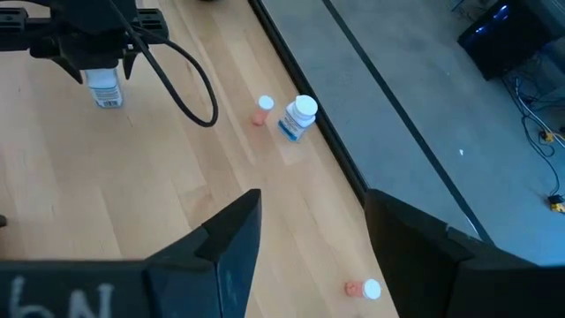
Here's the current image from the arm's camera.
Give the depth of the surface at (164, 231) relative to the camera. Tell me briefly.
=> The surface at (164, 231) appears at a camera distance of 40.9cm.
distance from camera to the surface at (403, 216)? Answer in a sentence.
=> The distance from the camera to the surface at (403, 216) comes out to 8.2cm.
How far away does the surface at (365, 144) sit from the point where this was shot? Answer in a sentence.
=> The distance from the camera to the surface at (365, 144) comes out to 166.8cm.
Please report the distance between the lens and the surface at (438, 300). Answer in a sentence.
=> Seen from the camera, the surface at (438, 300) lies at a depth of 6.3cm.
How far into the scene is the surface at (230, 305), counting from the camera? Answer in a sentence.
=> From where the picture was taken, the surface at (230, 305) is about 7.2cm away.
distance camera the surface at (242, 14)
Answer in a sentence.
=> Along the camera's viewing axis, the surface at (242, 14) is 62.9cm out.
